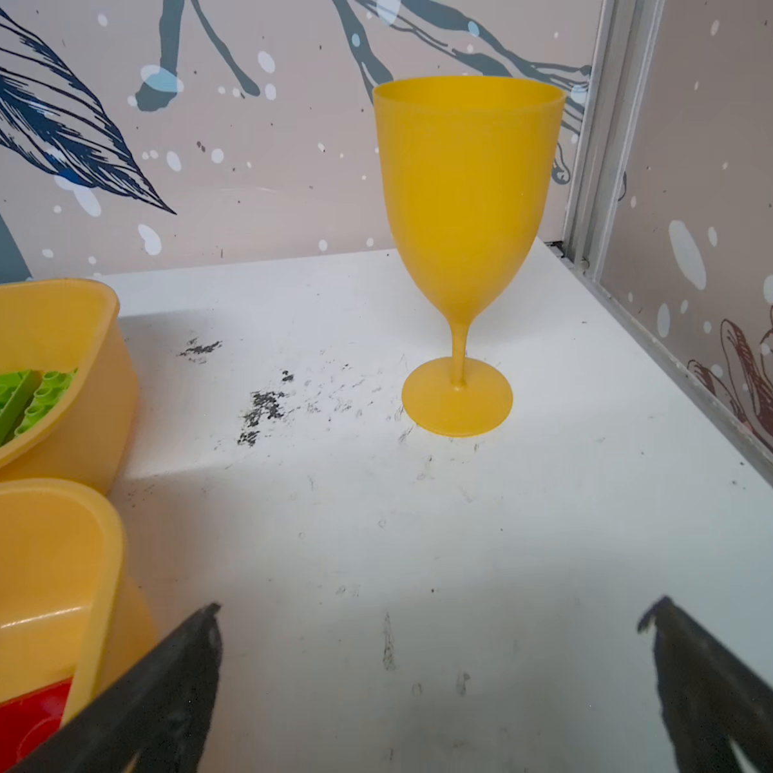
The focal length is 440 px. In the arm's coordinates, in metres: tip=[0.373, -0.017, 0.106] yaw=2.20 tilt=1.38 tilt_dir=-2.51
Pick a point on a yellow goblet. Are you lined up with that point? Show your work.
Yellow goblet: pixel (465, 201)
Spot straight below the gripper: (434, 762)
Offset right in the image: about 0.012 m
Offset up in the image: about 0.141 m
Image right, in the arm's axes = (cos(yaw), sin(yaw)) = (cos(2.20), sin(2.20)) = (-0.589, 0.808)
Image up, in the arm's axes = (-sin(yaw), cos(yaw)) = (-0.808, -0.589)
Move = offset right * image right + offset up * image up = 0.012 * (-0.589, 0.808) + 0.141 * (-0.808, -0.589) = (-0.121, -0.073) m
Goal = tip + move = (0.373, -0.017) + (-0.121, -0.073) = (0.252, -0.090) m
Distance to move = sqrt((-0.121)^2 + (-0.073)^2) = 0.141 m
Lined up (within 0.02 m)? 0.141 >= 0.02, so no
